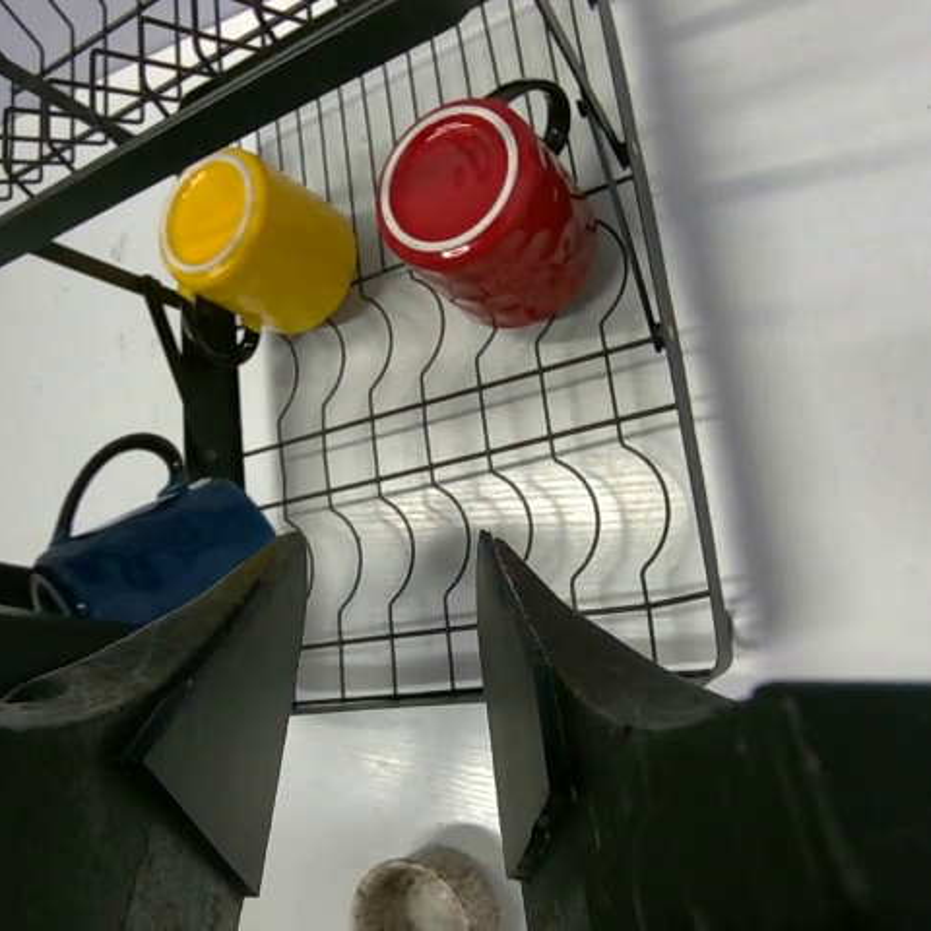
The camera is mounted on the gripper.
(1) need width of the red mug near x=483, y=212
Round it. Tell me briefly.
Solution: Roughly 0.09 m.
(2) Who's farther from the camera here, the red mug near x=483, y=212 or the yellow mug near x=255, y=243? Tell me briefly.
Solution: Probably the yellow mug.
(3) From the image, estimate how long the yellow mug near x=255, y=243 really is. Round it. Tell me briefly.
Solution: Looks like 0.11 m.
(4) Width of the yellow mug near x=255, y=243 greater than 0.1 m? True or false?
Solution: false
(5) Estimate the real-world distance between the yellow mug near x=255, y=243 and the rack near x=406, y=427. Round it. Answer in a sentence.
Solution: It comes to 0.14 m.
